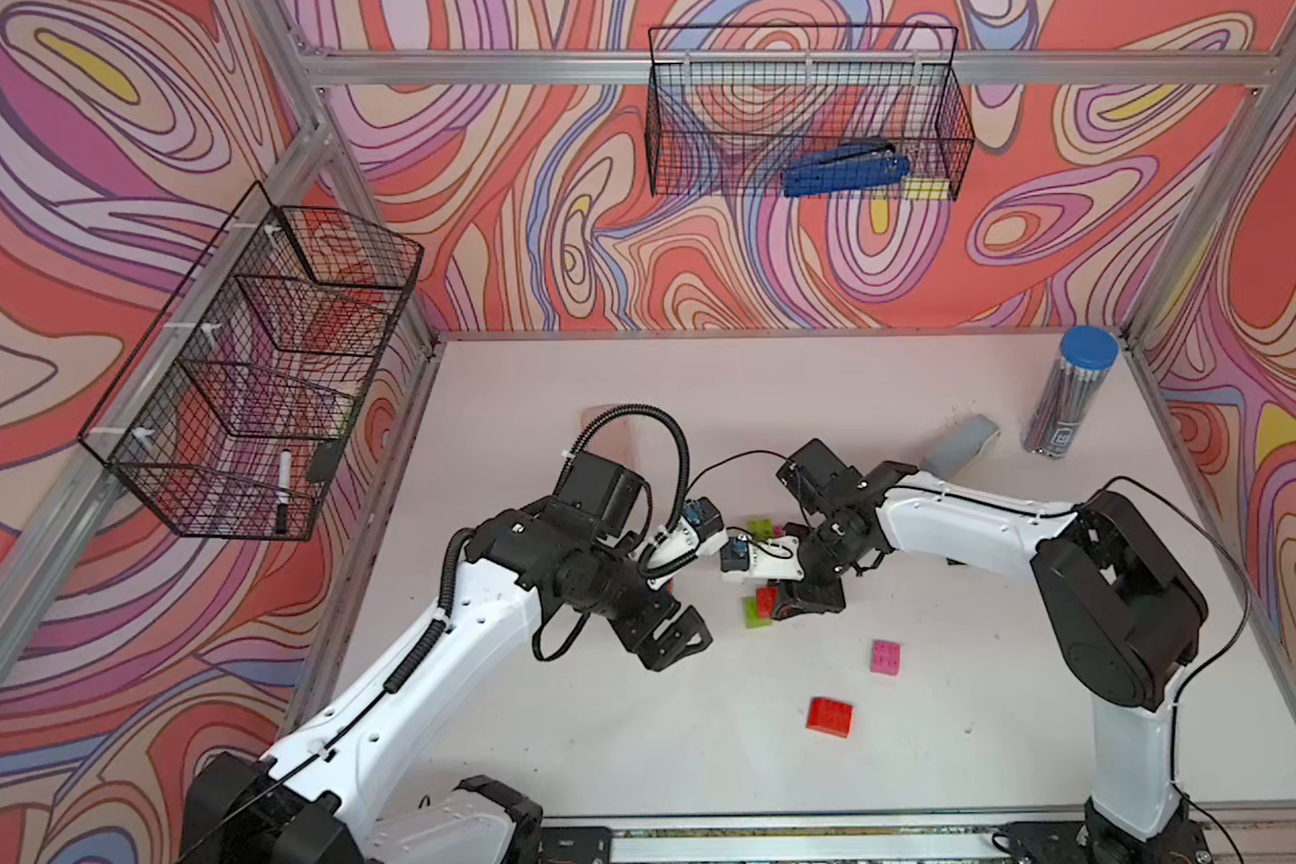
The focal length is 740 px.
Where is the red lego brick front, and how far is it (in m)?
(837, 718), 0.831 m
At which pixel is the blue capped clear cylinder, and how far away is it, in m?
(1086, 355), 0.927 m
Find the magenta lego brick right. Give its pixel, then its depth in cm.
(885, 657), 87.3 cm
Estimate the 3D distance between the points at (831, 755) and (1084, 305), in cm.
83.8
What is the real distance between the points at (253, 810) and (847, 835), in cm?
56.0
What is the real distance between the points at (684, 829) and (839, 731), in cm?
19.3
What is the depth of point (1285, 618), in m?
0.94
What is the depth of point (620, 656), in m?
0.69
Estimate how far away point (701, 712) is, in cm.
85.0
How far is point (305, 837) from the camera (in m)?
0.39
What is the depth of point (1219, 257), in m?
1.06
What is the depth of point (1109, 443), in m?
1.08
